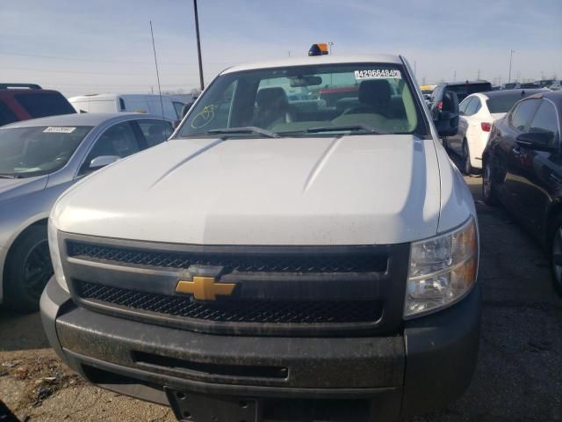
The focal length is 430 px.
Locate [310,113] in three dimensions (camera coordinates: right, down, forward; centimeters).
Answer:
(22, -74, 328)

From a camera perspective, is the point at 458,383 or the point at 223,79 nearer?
the point at 458,383

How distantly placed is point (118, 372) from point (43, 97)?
748 cm

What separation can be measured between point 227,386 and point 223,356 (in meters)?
0.14

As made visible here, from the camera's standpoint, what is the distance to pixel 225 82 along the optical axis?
365 cm

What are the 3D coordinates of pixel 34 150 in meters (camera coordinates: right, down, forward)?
(-2.54, -0.62, 4.42)

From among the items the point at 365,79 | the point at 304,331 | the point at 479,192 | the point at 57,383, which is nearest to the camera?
the point at 304,331

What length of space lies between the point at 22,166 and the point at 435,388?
13.7ft

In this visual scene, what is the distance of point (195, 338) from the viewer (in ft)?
5.87

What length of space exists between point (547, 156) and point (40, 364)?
440 cm

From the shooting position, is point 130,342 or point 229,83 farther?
point 229,83

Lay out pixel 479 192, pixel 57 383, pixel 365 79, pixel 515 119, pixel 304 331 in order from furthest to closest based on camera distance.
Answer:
pixel 479 192
pixel 515 119
pixel 365 79
pixel 57 383
pixel 304 331

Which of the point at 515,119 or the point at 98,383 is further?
the point at 515,119

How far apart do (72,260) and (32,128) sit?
11.4 feet

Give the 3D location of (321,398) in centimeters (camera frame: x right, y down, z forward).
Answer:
(16, 74, 168)

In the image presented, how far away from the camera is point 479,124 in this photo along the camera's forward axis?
24.7 ft

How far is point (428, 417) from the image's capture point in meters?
2.32

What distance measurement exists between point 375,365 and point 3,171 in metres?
4.00

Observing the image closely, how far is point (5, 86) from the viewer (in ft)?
26.8

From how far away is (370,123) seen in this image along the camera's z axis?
308 cm

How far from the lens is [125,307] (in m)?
1.97

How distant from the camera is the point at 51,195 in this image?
378cm

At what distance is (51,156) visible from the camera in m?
4.32
